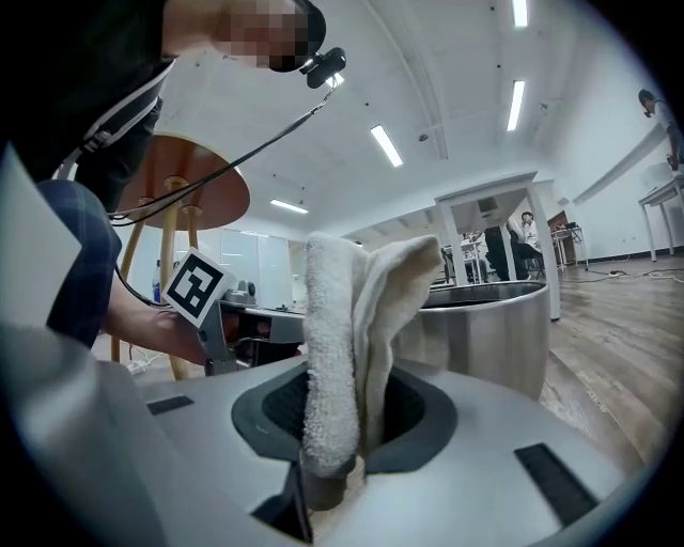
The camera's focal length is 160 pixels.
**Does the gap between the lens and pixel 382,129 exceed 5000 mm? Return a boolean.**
false

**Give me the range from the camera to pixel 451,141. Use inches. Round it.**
Approximately 112 in.

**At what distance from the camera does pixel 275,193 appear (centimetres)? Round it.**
Estimated at 468 cm.

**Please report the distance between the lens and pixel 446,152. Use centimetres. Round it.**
Roughly 314 cm.

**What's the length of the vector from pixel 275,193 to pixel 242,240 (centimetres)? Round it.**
Somewhere around 184 cm.

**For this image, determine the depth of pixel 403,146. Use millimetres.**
Around 3281 mm.

